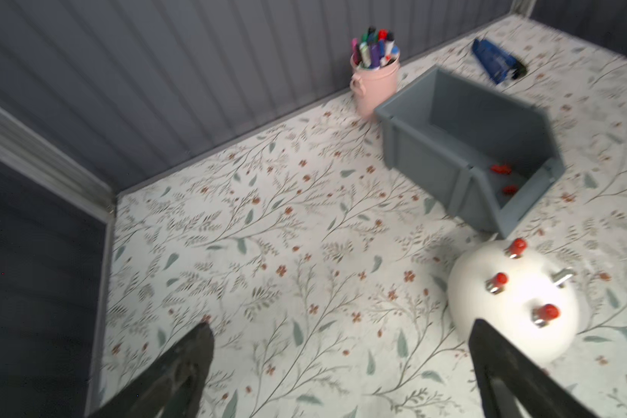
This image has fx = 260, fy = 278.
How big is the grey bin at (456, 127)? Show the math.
Actual size ≈ 25.6 cm
Edges: (402, 89), (540, 197)
Size in the image = √((540 - 402)² + (197 - 89)²) = 175 px
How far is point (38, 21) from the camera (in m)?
0.357
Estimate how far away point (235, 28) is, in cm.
46.7
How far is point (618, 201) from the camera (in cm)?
38.5
